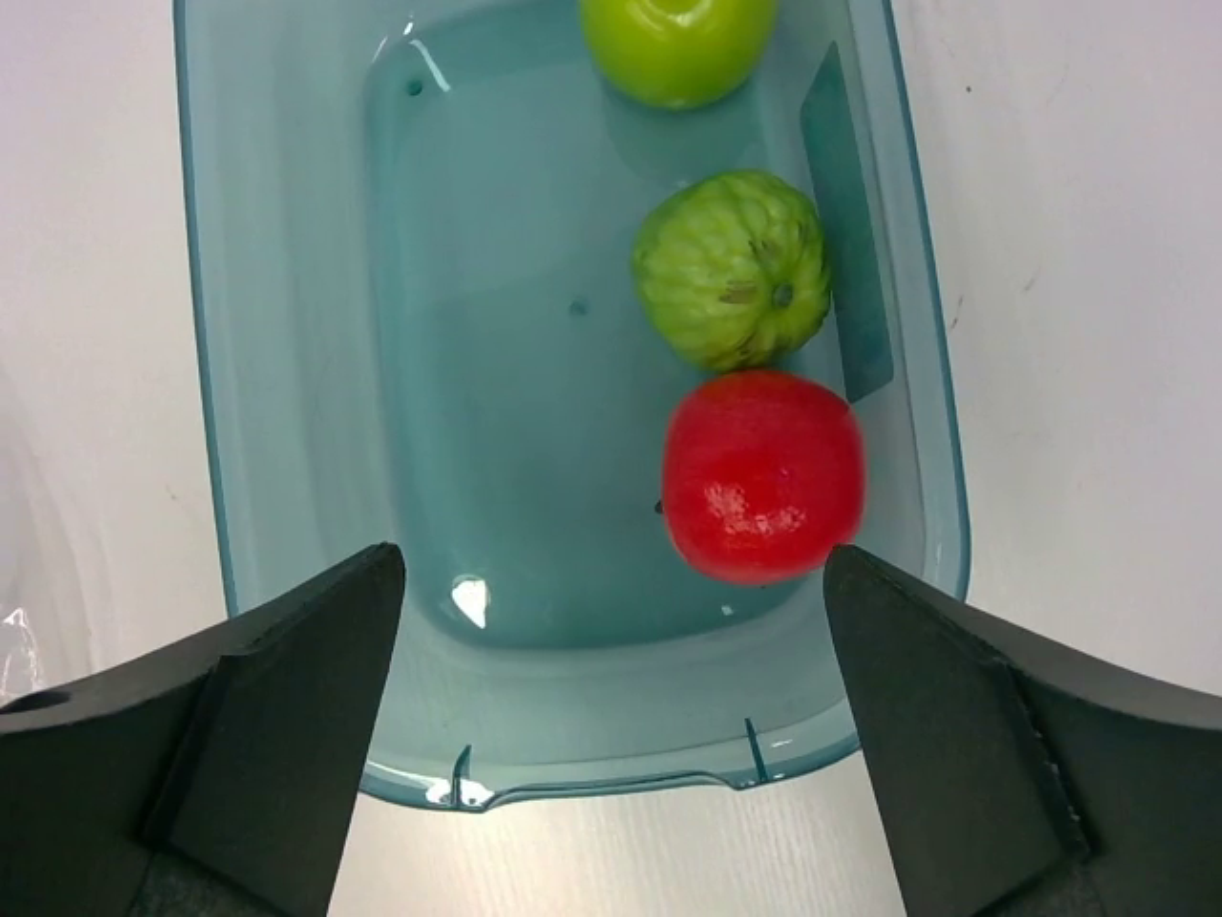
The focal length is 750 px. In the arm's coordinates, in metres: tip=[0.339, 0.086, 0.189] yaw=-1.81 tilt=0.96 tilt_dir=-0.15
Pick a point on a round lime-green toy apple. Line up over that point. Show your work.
Round lime-green toy apple: pixel (669, 52)
Spot straight below the gripper: (671, 546)
Error right in the image: about 0.006 m
Error up in the image: about 0.191 m
Image right, in the arm's axes = (cos(yaw), sin(yaw)) = (cos(-1.81), sin(-1.81)) = (-0.237, -0.972)
Image up, in the arm's axes = (-sin(yaw), cos(yaw)) = (0.972, -0.237)
Move = error right * image right + error up * image up = 0.006 * (-0.237, -0.972) + 0.191 * (0.972, -0.237) = (0.184, -0.051) m
Target = tip + move = (0.339, 0.086) + (0.184, -0.051) = (0.523, 0.035) m
Length of the move = sqrt(0.184^2 + (-0.051)^2) = 0.191 m
Lined up already (within 0.02 m)? 0.191 >= 0.02, so no
